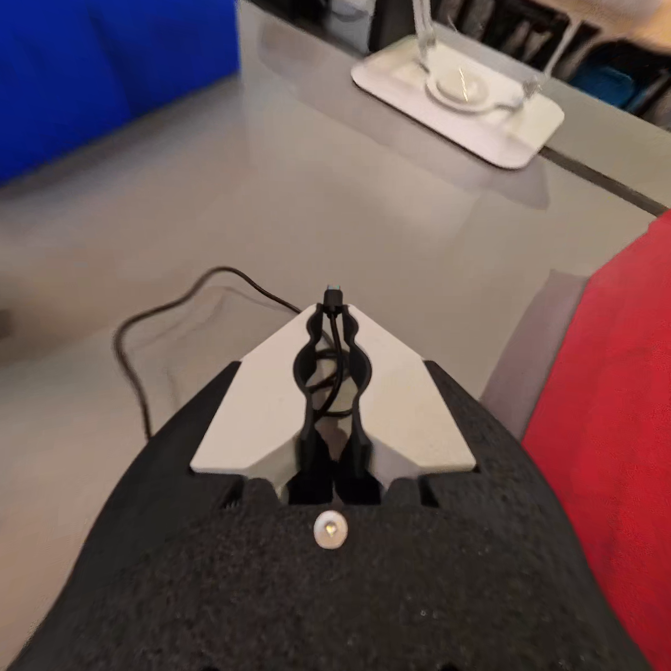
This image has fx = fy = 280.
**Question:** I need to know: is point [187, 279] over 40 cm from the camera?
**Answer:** nope

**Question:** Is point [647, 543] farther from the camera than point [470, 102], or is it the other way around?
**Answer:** point [470, 102]

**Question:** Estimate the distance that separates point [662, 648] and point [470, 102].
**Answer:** approximately 42.5 cm

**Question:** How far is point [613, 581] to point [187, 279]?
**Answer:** approximately 24.9 cm

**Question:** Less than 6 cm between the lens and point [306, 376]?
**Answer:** nope

